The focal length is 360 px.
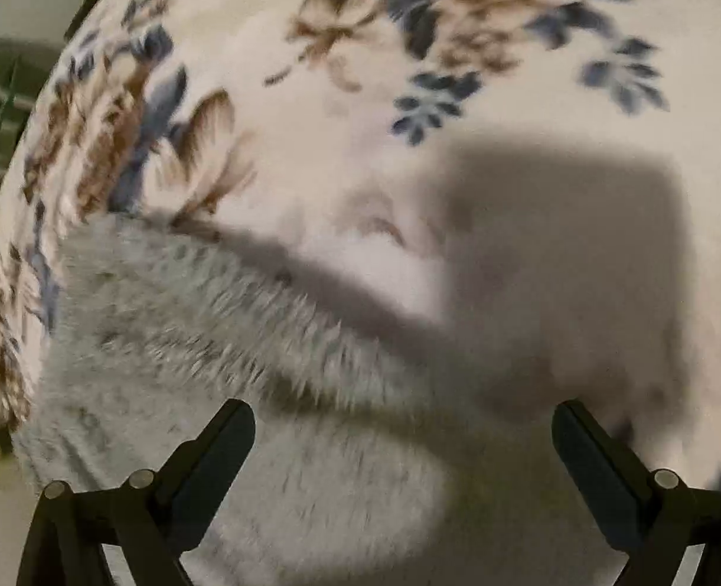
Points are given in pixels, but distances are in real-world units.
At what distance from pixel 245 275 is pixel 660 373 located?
0.156 metres

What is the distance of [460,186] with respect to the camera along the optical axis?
0.109 m

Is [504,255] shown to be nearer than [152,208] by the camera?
Yes

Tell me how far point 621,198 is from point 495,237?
0.151 feet

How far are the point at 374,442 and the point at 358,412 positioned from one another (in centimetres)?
1.1

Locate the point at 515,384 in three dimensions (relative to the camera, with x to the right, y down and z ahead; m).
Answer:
(0.049, 0.030, 0.107)

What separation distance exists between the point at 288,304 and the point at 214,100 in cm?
10.1

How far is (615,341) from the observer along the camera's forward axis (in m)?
0.096

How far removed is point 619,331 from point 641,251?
28 millimetres

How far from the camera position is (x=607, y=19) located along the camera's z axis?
0.280 ft

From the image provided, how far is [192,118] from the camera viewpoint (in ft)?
0.475

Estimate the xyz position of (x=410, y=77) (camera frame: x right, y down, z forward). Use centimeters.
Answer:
(1.6, -7.6, 11.2)

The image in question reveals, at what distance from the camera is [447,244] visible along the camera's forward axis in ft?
0.366

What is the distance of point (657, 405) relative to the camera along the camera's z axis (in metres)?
0.090

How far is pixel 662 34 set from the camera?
0.078m

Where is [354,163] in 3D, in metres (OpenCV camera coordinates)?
(-0.003, -0.044, 0.120)

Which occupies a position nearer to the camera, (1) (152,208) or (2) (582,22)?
(2) (582,22)

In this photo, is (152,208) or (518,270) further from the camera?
(152,208)

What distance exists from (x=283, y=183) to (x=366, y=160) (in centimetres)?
3.3

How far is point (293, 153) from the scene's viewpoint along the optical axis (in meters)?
0.127

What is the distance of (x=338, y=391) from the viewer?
11.8cm
